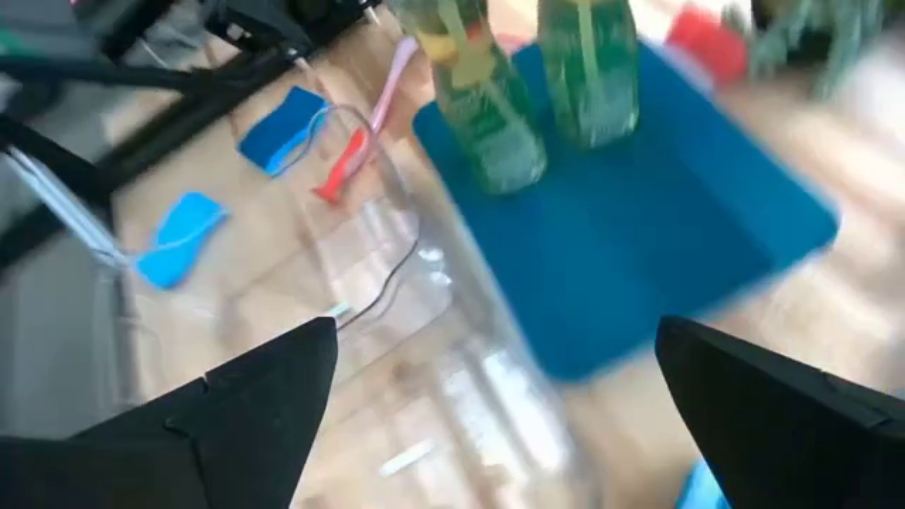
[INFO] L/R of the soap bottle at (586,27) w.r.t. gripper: Right
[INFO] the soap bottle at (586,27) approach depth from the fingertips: 9 in
